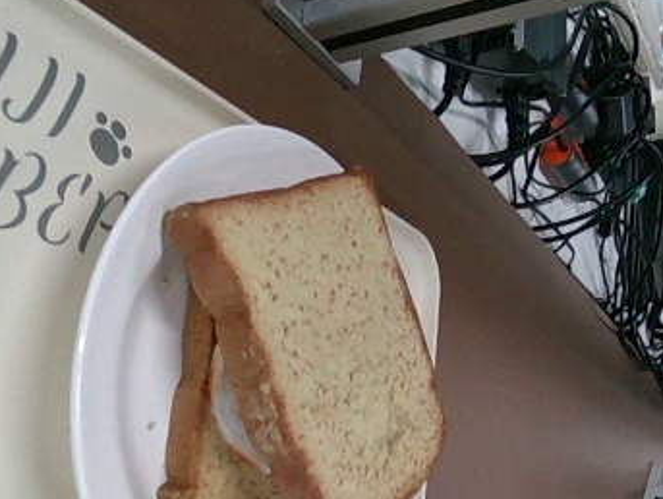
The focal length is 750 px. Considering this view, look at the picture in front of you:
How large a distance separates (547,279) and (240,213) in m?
0.514

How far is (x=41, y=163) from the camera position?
260mm

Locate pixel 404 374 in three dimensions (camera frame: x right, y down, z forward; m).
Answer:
(0.032, 0.054, 0.322)

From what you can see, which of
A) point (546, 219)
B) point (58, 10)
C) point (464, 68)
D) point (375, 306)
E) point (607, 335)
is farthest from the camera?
point (607, 335)

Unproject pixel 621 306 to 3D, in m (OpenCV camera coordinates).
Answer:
(0.373, 0.075, 0.970)

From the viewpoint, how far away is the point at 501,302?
2.030 ft

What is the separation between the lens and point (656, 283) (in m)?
1.074

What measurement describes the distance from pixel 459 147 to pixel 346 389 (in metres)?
0.310

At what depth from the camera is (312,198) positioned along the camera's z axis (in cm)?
30.3

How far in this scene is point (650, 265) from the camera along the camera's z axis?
1.046 metres

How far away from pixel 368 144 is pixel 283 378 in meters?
0.212

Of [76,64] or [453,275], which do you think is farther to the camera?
[453,275]

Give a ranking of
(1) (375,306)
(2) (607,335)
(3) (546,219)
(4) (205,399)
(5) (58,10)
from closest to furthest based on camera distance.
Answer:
1. (5) (58,10)
2. (4) (205,399)
3. (1) (375,306)
4. (3) (546,219)
5. (2) (607,335)

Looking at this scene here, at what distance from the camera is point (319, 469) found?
276 millimetres

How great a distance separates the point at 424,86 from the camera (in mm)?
524

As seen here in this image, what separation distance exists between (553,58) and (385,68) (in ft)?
0.625

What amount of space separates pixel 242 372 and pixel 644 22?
71.2 centimetres

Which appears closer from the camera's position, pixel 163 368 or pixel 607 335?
pixel 163 368

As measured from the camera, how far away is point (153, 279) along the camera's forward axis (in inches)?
11.66

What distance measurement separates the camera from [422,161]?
51.1 cm

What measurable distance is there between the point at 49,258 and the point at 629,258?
87.3 cm

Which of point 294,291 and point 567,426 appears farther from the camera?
point 567,426

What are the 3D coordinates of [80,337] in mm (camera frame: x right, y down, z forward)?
(-85, 30, 250)
